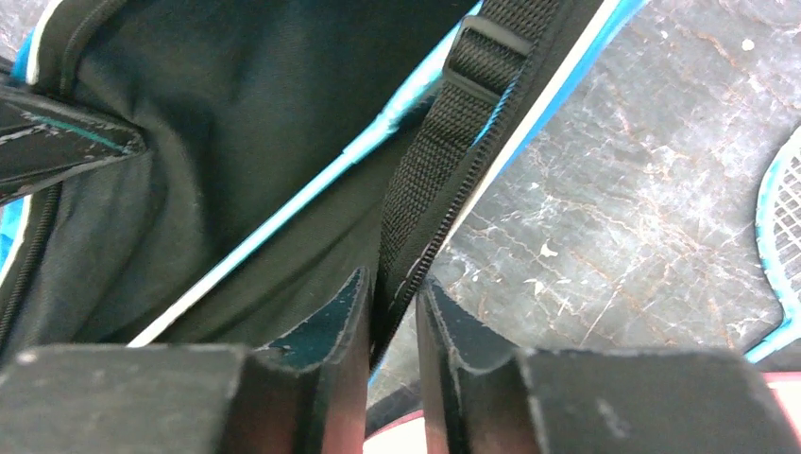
remaining fingertip advance to the bag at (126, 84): 8 centimetres
lateral correction for the bag: left
